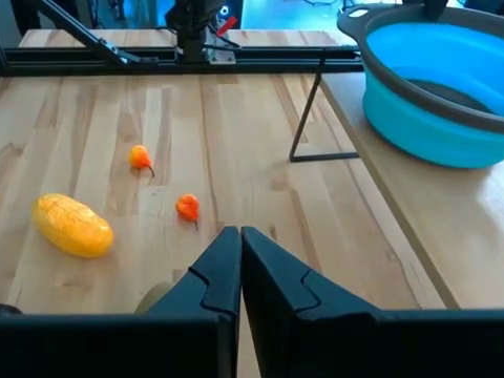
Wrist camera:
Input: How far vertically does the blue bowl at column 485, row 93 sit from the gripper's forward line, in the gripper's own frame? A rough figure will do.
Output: 22 millimeters up
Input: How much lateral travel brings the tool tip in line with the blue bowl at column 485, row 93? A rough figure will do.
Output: 275 millimeters to the right
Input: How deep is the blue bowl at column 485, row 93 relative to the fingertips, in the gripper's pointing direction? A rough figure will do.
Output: 274 millimeters
